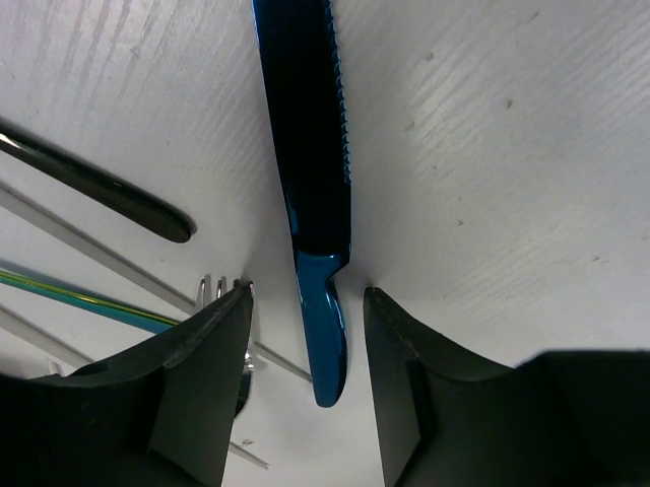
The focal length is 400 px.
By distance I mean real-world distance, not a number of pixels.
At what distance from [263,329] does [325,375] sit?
0.04 metres

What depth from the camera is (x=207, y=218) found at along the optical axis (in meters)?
0.13

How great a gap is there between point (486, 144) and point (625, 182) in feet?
0.15

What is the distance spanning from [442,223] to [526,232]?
0.03m

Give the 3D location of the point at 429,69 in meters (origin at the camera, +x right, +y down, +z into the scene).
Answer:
(0.026, -0.044, 0.096)

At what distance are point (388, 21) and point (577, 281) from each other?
11.7cm

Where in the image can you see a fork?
(218,290)

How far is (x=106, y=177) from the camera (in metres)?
0.12

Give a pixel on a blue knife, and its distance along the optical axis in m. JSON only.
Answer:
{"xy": [310, 152], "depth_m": 0.109}

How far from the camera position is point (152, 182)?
0.12 meters

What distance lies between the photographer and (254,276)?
0.476 feet

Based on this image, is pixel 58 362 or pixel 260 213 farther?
pixel 58 362

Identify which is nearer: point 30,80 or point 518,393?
point 518,393

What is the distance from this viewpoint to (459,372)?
0.226 feet

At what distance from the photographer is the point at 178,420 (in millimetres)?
76

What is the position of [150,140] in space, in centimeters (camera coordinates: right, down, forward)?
(-4.7, -3.0, 10.9)

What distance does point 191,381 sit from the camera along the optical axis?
0.274ft

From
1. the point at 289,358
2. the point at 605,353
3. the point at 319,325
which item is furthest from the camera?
the point at 289,358

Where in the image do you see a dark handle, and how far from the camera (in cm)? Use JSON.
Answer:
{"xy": [113, 194], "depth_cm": 11.8}

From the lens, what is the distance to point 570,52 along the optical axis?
93 mm
